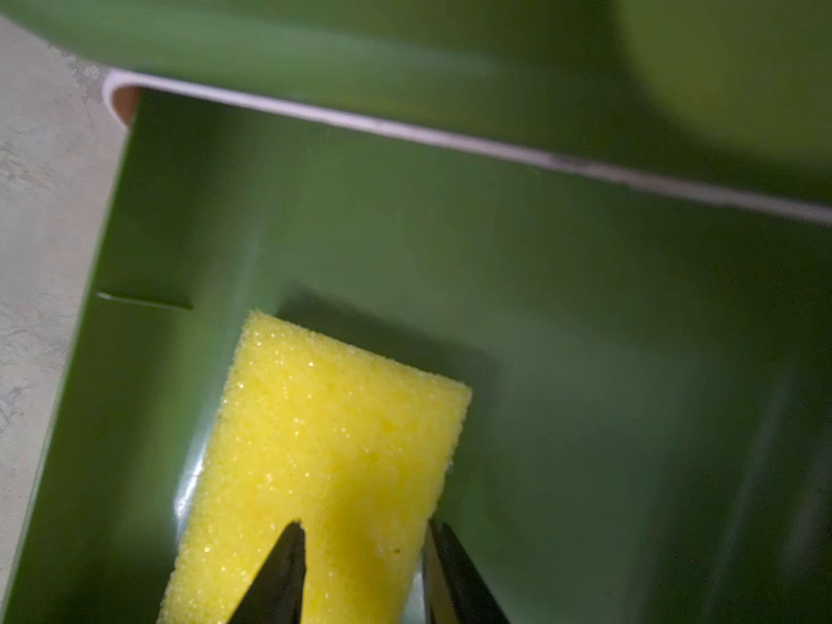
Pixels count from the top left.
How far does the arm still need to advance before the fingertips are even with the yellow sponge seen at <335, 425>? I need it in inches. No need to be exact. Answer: 1 inch
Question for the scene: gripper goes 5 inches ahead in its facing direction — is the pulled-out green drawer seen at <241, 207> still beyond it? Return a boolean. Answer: False
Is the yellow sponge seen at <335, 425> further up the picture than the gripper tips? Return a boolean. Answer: True
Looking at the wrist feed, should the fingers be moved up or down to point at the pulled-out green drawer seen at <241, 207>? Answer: Up
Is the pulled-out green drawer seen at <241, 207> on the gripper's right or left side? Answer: Left
